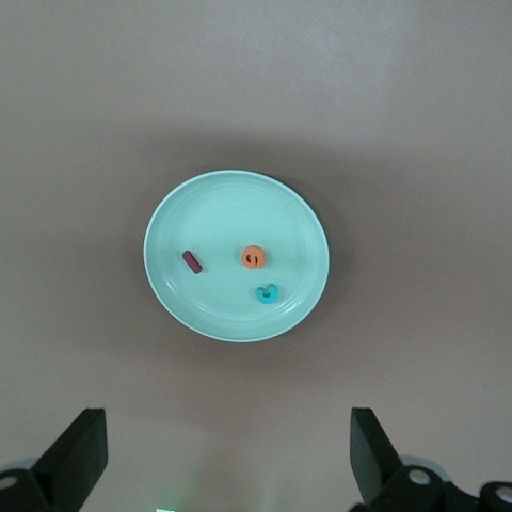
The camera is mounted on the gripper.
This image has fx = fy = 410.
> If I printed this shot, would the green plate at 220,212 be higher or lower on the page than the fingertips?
higher
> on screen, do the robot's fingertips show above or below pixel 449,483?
above
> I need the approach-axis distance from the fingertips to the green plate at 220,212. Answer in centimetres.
28.6cm
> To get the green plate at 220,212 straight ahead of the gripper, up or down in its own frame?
up
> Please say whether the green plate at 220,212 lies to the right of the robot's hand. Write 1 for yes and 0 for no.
0
